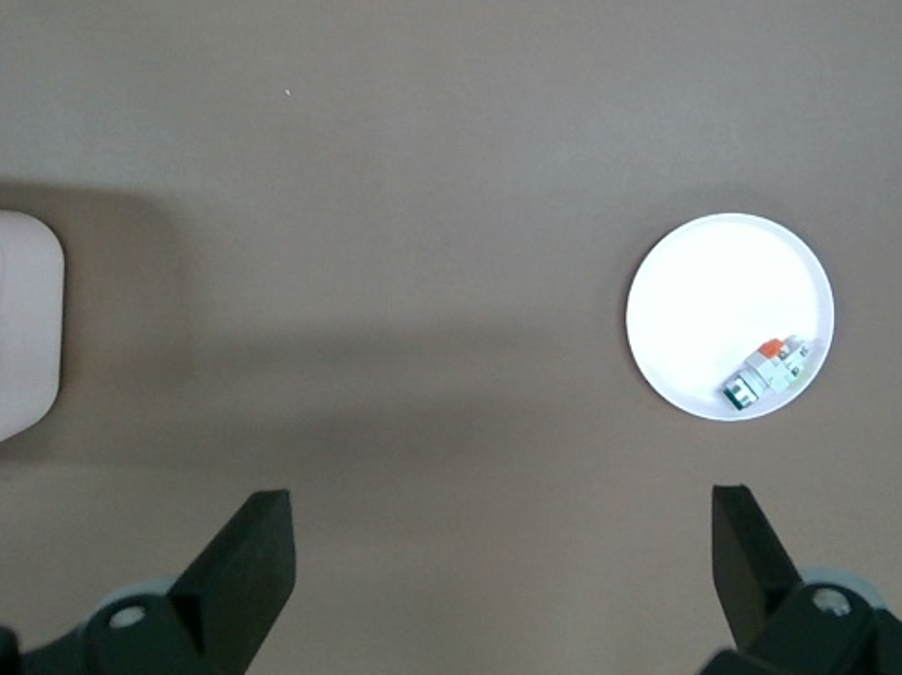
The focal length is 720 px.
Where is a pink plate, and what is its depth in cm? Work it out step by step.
Pixel: (711, 295)
Edges: (626, 318), (834, 318)
Apparent span = 834 − 626 = 208 px
Real span ≈ 18.6 cm
Depth = focal length × real span ÷ apparent span = 720 × 18.6 ÷ 208 = 64.4 cm
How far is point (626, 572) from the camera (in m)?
0.66
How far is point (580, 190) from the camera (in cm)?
64.3
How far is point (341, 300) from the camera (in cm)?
64.6
